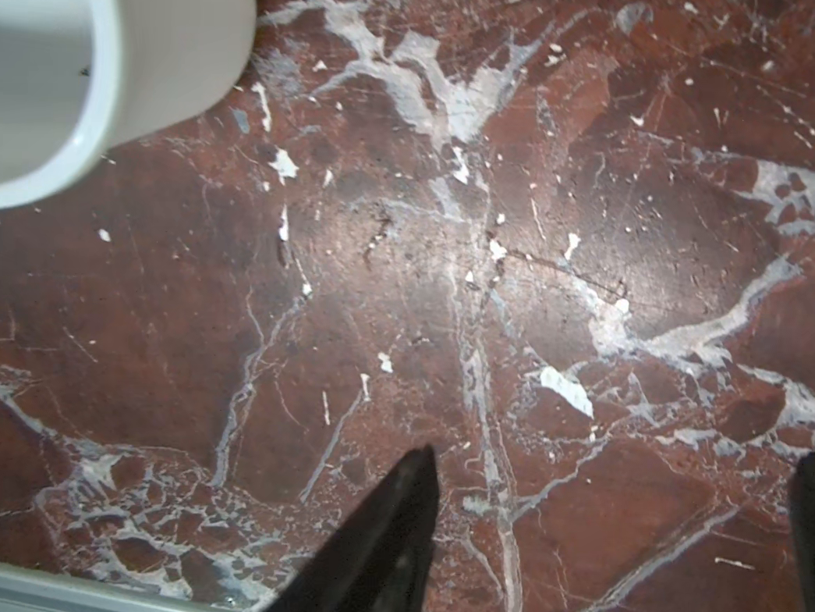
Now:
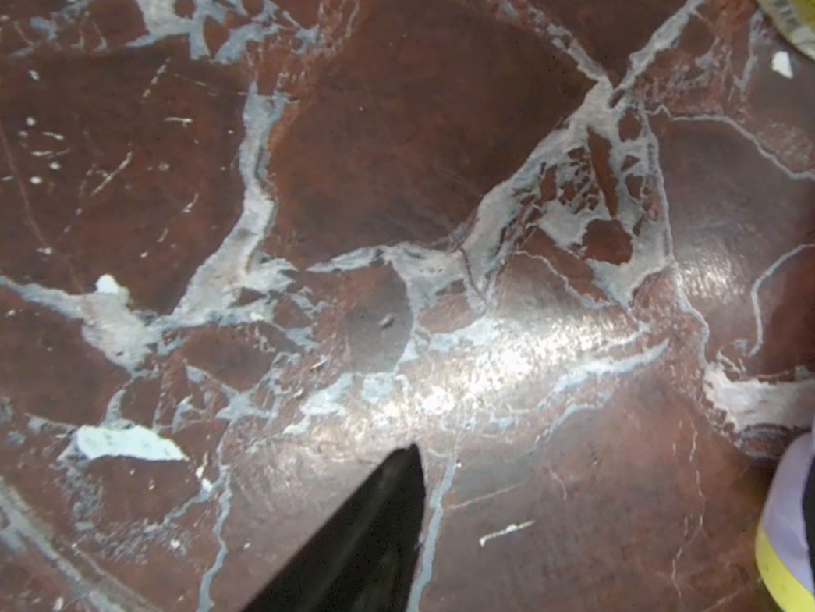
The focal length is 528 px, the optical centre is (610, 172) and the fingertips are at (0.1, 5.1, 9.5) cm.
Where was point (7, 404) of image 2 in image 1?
[520, 331]
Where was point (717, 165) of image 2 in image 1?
out of view
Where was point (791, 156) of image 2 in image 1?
out of view
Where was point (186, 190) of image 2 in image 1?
[704, 283]
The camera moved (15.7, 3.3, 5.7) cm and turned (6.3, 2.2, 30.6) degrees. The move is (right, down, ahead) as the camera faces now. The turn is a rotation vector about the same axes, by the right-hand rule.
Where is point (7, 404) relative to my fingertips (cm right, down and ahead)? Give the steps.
Match in image 1: (520, 331)
Lens distortion: small
Corrected for the turn = (520, 331) rotated by (-6.3, -2.2, -30.6) degrees = (609, 426)
Shift in x = 609 − 7 = 602 px
Pixels from centre = 609 − 610 = -1 px
Depth = (focal length × move right − pixels from centre × move ahead) ÷ shift = (528 × 15.7 − (-1) × 5.7) ÷ 602 = (8289.6 − (-5.7)) ÷ 602 = 8295.3 ÷ 602 = 13.8 cm
Right of the camera ≈ -15.8 cm
Down from the camera ≈ 5.7 cm
Offset = (right, down, depth) − fingertips = (-15.8, 5.7, 13.8) − (0.1, 5.1, 9.5) = (-15.9, 0.6, 4.3) cm
Would closing now pinch that exact spot? no
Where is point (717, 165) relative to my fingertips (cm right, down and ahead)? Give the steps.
Match in image 1: out of view, so can't triangulate
Depth by eye ≈ 14.8 cm
Right of the camera = (x − centre x) × depth ÷ focal length = (717 − 610) × 14.8 ÷ 528 = 3.0 cm
Down from the camera = (y − centre y) × depth ÷ focal length = (165 − 172) × 14.8 ÷ 528 = -0.2 cm
Offset = (right, down, depth) − fingertips = (3.0, -0.2, 14.8) − (0.1, 5.1, 9.5) = (2.9, -5.3, 5.3) cm
Would closing now pinch that exact spot? no
